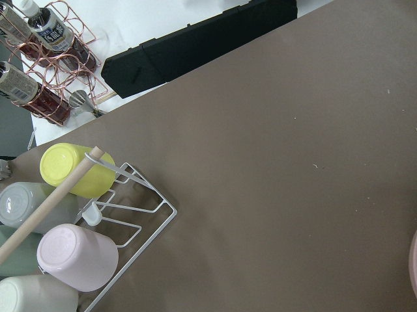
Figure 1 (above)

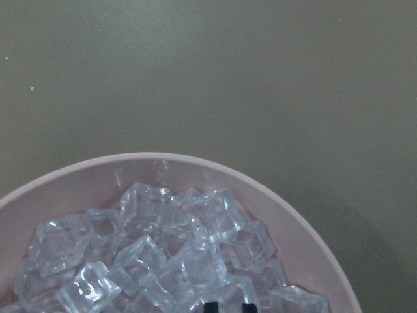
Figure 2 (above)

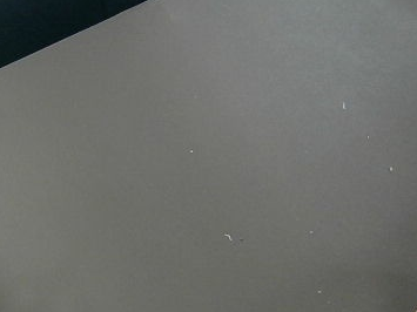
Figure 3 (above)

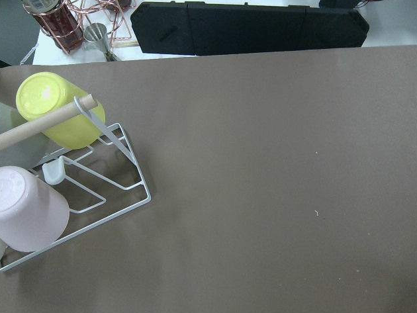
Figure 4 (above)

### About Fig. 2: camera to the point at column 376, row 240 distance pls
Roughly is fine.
26 cm

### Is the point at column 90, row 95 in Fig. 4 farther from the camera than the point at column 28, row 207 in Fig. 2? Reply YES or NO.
YES

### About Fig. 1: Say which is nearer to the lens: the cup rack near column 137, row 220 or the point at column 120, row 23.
the cup rack near column 137, row 220

